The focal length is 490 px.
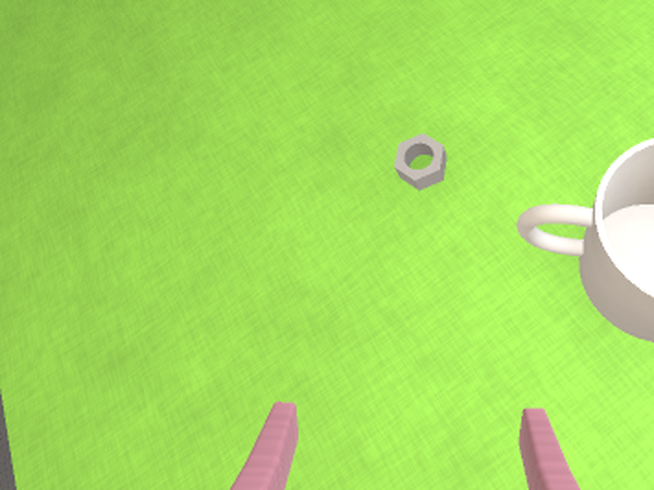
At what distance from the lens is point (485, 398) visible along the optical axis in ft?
0.931

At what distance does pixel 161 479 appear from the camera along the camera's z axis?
0.343 m

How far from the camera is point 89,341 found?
15.61 inches

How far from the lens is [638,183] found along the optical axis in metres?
0.247

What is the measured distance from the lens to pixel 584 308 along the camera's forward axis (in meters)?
0.276

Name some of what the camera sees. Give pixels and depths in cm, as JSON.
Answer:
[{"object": "nut", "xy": [415, 151], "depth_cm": 34.1}]

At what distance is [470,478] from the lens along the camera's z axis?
27.6 cm

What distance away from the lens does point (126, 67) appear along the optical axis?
0.489 metres
